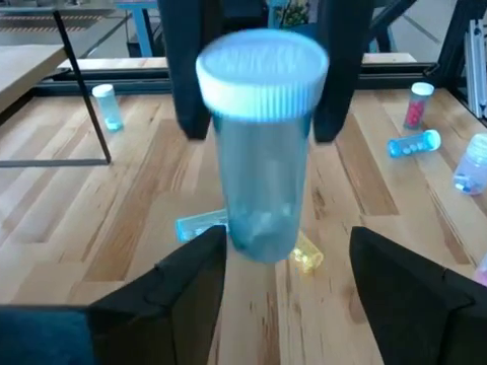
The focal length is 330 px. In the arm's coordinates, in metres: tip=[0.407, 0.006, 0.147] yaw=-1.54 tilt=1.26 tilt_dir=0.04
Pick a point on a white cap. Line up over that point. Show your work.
White cap: at (255, 82)
Going straight down, the gripper lands at: (295, 242)
Offset right in the picture ≈ -0.010 m
Offset up in the picture ≈ 0.001 m
Picture right, in the arm's axes = (cos(yaw), sin(yaw)) = (cos(-1.54), sin(-1.54)) = (0.031, -1.000)
Picture up, in the arm's axes = (-sin(yaw), cos(yaw)) = (1.000, 0.031)
Move = offset right × picture right + offset up × picture up = -0.010 × (0.031, -1.000) + 0.001 × (1.000, 0.031) = (0.001, 0.010) m
Target = tip + move = (0.407, 0.006) + (0.001, 0.010) = (0.408, 0.016) m
Distance to move = √(0.001² + 0.010²) = 0.010 m
Lined up already (within 0.02 m)? 0.010 < 0.02, so yes
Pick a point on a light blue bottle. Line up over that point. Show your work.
Light blue bottle: at (103, 90)
Going straight down, the gripper lands at: (295, 242)
Offset right in the picture ≈ -0.233 m
Offset up in the picture ≈ 0.356 m
Picture right, in the arm's axes = (cos(yaw), sin(yaw)) = (cos(-1.54), sin(-1.54)) = (0.031, -1.000)
Picture up, in the arm's axes = (-sin(yaw), cos(yaw)) = (1.000, 0.031)
Move = offset right × picture right + offset up × picture up = -0.233 × (0.031, -1.000) + 0.356 × (1.000, 0.031) = (0.349, 0.244) m
Target = tip + move = (0.407, 0.006) + (0.349, 0.244) = (0.756, 0.250) m
Distance to move = √(0.349² + 0.244²) = 0.426 m
Lined up already (within 0.02 m)? 0.426 ≥ 0.02, so no
